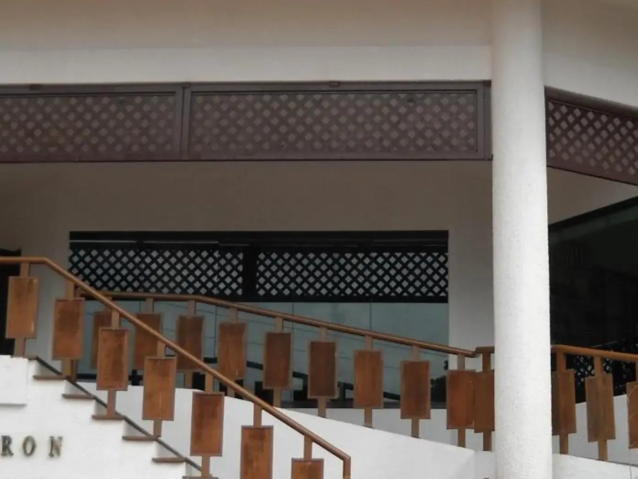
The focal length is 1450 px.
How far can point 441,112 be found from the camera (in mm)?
11452

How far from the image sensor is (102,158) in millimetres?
11734

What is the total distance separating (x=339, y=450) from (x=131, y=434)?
1548 millimetres

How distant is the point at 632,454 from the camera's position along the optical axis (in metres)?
11.8

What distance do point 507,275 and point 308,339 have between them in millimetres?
3797

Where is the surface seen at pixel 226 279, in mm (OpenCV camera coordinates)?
(-944, 409, 14912)

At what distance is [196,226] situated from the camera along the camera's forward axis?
15.0 meters

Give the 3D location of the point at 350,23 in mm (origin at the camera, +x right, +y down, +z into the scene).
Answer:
(255, -1758, 11788)

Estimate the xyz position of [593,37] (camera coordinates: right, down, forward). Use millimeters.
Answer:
(2271, -1668, 11886)

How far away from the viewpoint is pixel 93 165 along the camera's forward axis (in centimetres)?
1456

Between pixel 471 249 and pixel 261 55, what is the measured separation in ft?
12.3

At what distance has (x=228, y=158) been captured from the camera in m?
11.6

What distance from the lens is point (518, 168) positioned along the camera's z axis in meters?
11.0

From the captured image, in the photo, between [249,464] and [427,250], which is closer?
[249,464]

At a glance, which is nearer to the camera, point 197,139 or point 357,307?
point 197,139

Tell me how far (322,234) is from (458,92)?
370 centimetres

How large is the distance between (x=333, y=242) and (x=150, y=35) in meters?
3.68

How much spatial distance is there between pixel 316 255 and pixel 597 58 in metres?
4.17

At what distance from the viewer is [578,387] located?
13442 mm

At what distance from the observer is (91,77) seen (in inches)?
468

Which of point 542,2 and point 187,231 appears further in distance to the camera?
point 187,231
